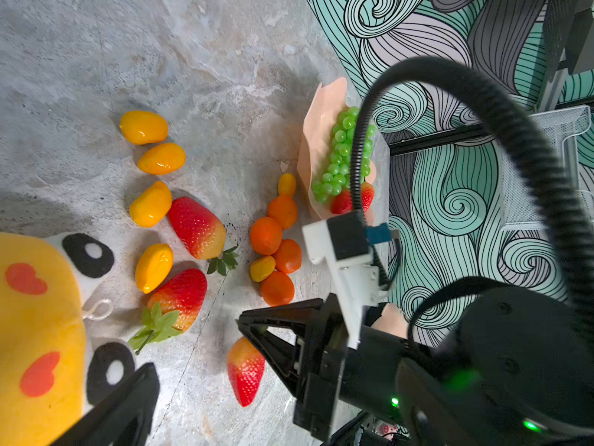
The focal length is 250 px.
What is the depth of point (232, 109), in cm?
29.6
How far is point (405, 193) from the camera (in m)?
0.858
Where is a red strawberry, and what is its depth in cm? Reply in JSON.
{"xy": [198, 226], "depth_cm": 22.2}
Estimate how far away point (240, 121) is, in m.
0.305
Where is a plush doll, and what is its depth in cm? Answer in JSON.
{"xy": [20, 372], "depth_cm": 9.5}
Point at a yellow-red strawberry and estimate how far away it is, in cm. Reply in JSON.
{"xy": [181, 294], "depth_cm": 20.4}
